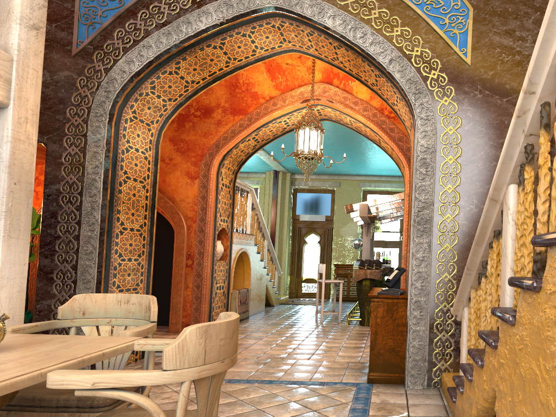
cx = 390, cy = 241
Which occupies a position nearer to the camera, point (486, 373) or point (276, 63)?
point (486, 373)

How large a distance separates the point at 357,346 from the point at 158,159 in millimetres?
4198

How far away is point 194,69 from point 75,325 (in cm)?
414

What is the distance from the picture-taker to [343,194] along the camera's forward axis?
16456 millimetres

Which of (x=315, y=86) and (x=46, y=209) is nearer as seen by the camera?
(x=46, y=209)

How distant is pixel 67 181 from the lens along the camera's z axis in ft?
17.8

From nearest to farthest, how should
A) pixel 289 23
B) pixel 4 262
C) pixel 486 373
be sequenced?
pixel 486 373
pixel 4 262
pixel 289 23

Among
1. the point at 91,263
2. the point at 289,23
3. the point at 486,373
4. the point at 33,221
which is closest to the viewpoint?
the point at 486,373

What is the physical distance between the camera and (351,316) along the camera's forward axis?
1099cm

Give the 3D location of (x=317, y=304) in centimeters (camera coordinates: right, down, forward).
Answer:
(-166, 146, 1079)

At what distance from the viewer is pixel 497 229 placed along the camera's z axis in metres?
3.17

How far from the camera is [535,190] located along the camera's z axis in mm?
5407

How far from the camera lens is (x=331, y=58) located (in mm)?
6322

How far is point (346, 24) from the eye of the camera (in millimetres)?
5402

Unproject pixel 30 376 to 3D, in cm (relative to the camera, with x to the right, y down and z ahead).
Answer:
(-130, 49, 168)

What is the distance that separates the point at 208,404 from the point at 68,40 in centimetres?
562

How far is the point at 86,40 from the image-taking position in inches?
216

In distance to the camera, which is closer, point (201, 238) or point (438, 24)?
point (438, 24)

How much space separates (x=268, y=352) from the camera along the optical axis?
276 inches

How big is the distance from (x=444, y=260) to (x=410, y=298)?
59 cm

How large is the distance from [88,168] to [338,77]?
457 cm

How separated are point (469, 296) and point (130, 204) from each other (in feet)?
14.9

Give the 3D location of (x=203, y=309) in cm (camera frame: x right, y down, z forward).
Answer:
(-339, 125, 847)
